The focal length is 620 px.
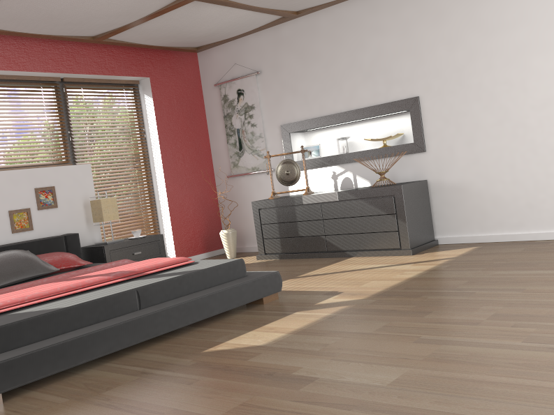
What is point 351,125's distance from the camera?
6472 mm

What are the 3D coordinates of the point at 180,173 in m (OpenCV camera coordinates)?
(-1.10, -0.39, 6.99)

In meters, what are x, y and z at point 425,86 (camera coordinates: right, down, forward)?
(1.34, -1.09, 5.67)

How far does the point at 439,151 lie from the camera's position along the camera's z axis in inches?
223

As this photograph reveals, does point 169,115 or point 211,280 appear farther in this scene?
point 169,115

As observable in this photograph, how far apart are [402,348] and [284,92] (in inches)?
171

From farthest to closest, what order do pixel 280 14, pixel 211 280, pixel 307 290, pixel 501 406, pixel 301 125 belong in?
pixel 301 125
pixel 280 14
pixel 307 290
pixel 211 280
pixel 501 406

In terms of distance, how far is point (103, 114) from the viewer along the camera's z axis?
6454 millimetres

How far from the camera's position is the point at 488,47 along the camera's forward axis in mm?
5293

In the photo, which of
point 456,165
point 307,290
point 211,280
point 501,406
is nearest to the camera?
point 501,406

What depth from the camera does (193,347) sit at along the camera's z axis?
3185 millimetres

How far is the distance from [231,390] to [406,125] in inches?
166

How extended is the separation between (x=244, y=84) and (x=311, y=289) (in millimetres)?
3274

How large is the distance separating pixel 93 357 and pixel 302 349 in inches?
40.5

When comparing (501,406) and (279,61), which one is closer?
(501,406)

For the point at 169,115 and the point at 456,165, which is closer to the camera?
the point at 456,165

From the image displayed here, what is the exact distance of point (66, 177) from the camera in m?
5.72

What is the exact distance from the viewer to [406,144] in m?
5.83

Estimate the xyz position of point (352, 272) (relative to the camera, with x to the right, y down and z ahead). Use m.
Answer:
(0.59, 0.51, 4.86)

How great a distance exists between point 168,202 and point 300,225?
1.65 metres

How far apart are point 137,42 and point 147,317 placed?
3756 mm

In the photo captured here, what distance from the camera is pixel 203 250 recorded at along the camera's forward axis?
283 inches

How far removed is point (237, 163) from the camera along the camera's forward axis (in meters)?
7.14
